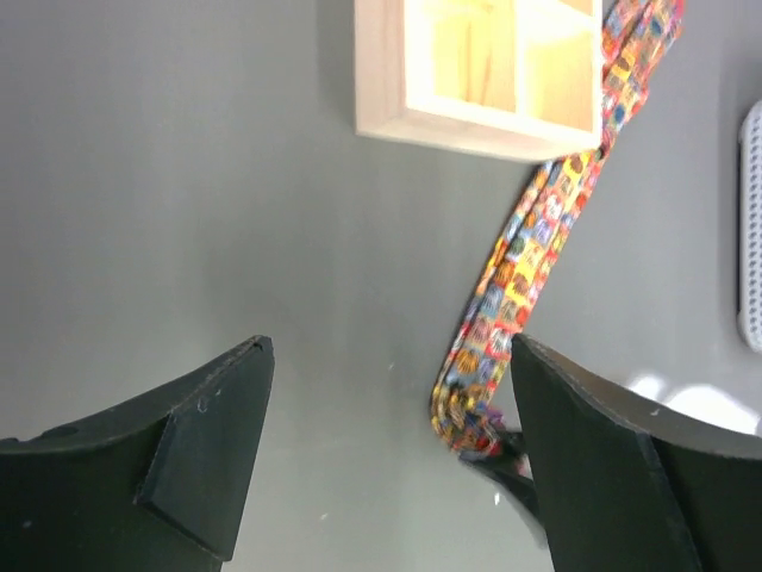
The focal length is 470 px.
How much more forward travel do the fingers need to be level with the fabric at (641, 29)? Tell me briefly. About 37.0 cm, forward only.
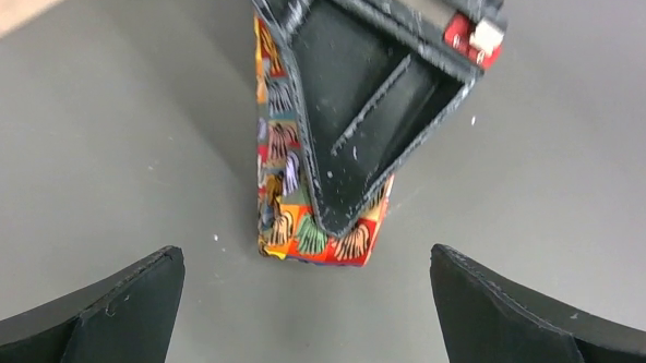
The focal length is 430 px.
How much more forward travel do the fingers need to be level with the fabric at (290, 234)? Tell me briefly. About 2.4 cm, forward only.
